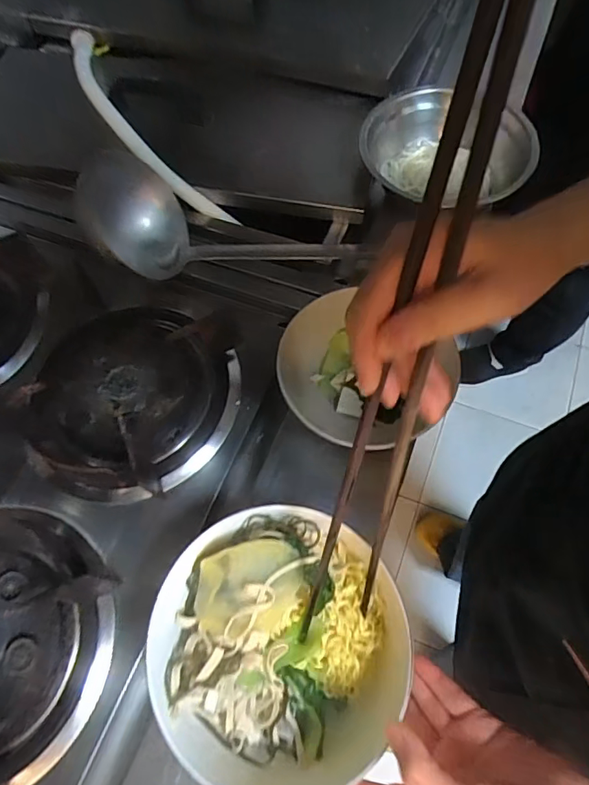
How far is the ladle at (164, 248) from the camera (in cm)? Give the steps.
Edges: (89, 159), (359, 264)
Actual size ≈ 30.5 cm
Size in the image = √((359 − 89)² + (264 − 159)²) = 290 px
Focal length ≈ 490 px
Distance from the camera = focal length × actual size / size in the image = 490 × 30.5 / 290 = 51.5 cm
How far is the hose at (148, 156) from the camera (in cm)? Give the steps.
Edges: (72, 32), (219, 220)
Actual size ≈ 30.0 cm
Size in the image = √((219 − 72)² + (220 − 32)²) = 239 px
Distance from the camera = focal length × actual size / size in the image = 490 × 30.0 / 239 = 61.5 cm
